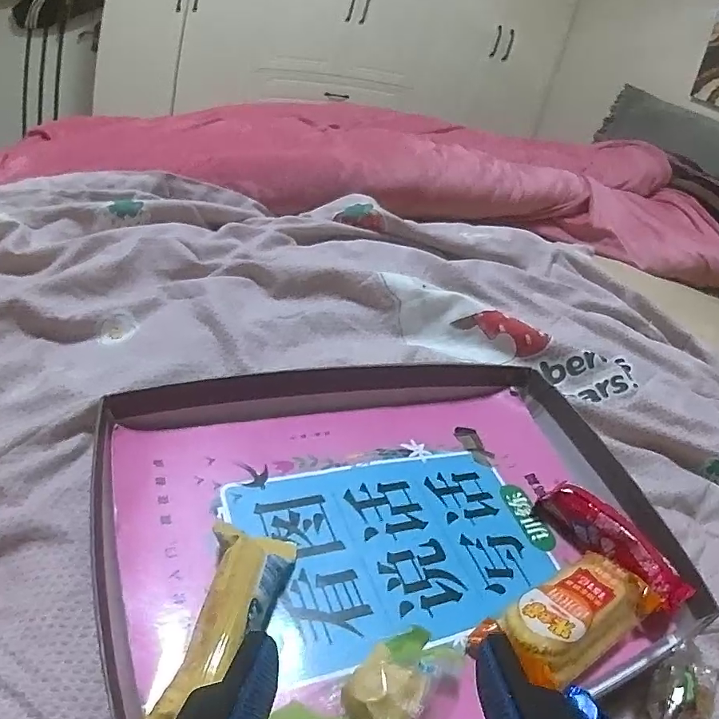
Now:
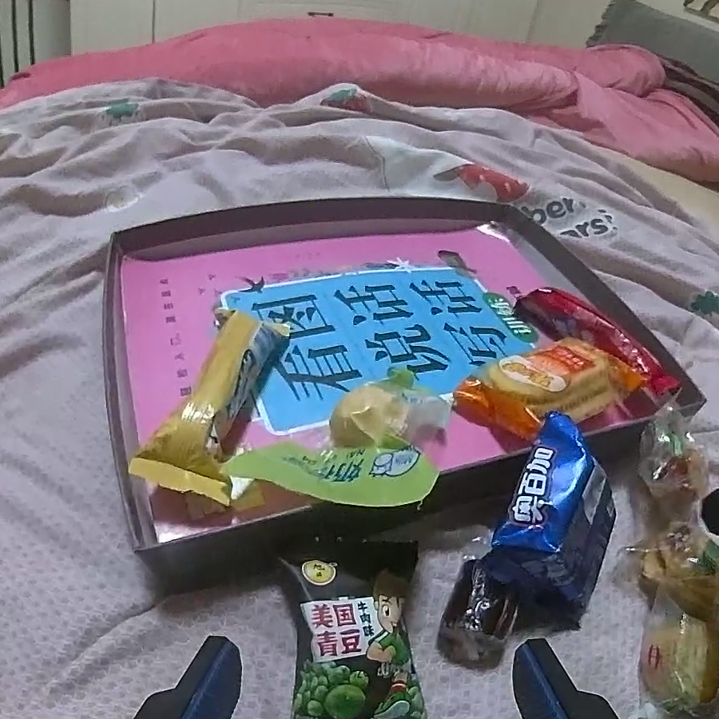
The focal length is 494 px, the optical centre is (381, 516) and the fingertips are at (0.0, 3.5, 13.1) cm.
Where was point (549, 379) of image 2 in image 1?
[570, 626]
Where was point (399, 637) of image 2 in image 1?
out of view
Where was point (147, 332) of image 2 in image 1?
[139, 532]
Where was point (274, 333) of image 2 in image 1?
[280, 565]
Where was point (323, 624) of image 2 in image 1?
out of view
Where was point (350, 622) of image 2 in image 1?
out of view
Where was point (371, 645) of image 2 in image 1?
out of view
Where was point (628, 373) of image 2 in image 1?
[647, 595]
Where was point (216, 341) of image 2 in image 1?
[217, 576]
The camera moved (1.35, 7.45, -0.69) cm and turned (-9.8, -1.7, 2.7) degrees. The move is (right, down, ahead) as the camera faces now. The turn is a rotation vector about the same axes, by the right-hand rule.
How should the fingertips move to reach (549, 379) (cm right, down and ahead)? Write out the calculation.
Match in image 1: (570, 626)
Lens distortion: too large to triangulate
Estimated depth ≈ 21.7 cm
Right of the camera ≈ 7.9 cm
Down from the camera ≈ -6.5 cm
From the fingertips = (right, down, depth) - fingertips = (7.9, -6.5, 21.7) - (0.0, 3.5, 13.1) = (7.9, -10.0, 8.6) cm
Between the fingers? no
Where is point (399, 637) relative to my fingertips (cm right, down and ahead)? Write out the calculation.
Match in image 1: out of view, so can't triangulate
Estimated depth ≈ 16.4 cm
Right of the camera = (x - centre x) × depth / focal length = (399 - 381) × 16.4 / 494 = 0.6 cm
Down from the camera = (y - centre y) × depth / focal length = (637 - 516) × 16.4 / 494 = 4.0 cm
From the fingertips = (right, down, depth) - fingertips = (0.6, 4.0, 16.4) - (0.0, 3.5, 13.1) = (0.6, 0.5, 3.3) cm
Between the fingers? no
